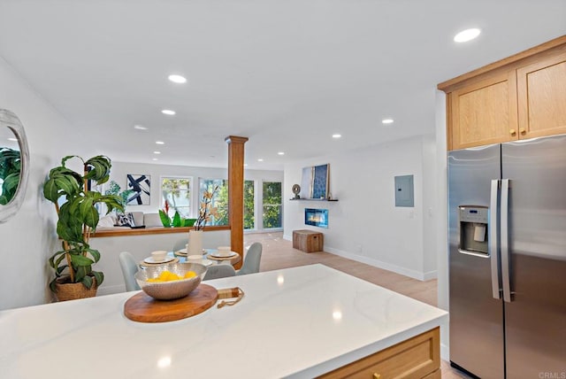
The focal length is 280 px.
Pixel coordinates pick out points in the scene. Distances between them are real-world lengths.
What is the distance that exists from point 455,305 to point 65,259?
13.9 ft

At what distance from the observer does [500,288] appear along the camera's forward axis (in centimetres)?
191

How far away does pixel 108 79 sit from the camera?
2.33m

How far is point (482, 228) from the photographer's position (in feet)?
6.79

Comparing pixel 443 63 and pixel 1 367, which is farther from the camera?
pixel 443 63

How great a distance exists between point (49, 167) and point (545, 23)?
4.29 metres

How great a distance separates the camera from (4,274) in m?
2.05

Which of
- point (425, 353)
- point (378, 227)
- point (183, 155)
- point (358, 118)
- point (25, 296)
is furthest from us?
point (183, 155)

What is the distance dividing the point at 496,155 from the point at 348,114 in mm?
1655

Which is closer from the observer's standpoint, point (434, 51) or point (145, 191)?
point (434, 51)

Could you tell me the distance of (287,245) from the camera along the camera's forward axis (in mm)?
7438

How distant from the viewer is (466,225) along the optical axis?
2193 millimetres

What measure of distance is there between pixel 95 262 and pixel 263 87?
8.72 ft

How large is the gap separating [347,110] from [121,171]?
7382 millimetres

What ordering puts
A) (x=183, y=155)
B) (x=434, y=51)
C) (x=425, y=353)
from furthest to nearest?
(x=183, y=155) > (x=434, y=51) > (x=425, y=353)

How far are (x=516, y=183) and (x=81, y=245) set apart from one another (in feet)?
13.6

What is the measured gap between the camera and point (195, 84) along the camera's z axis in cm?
243

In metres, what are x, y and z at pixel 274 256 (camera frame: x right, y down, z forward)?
(-0.19, 1.50, 6.21)

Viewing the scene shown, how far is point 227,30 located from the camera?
164 cm

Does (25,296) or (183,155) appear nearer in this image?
(25,296)

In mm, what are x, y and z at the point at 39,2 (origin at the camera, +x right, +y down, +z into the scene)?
(-1232, -946, 1400)

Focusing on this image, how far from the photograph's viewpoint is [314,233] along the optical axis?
6.72 meters

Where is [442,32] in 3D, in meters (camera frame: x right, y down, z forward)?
(0.94, -0.92, 1.63)
